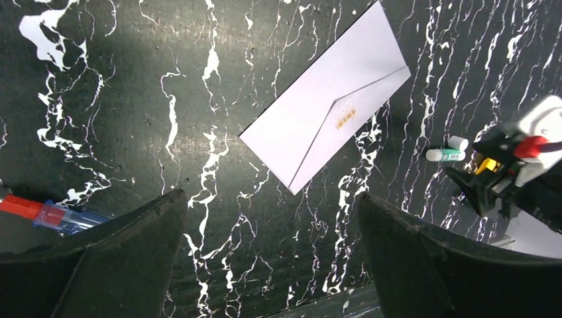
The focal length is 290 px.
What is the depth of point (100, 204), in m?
0.268
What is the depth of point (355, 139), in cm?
37.7
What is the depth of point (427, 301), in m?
0.082
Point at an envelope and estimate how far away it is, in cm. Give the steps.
Pixel: (338, 93)
Edge pixels: (266, 166), (395, 38)
Size in the image = √((395 - 266)² + (166 - 38)²) = 182 px
True size ≈ 22.0 cm
Depth = focal length × true size / size in the image = 290 × 22.0 / 182 = 35.1 cm
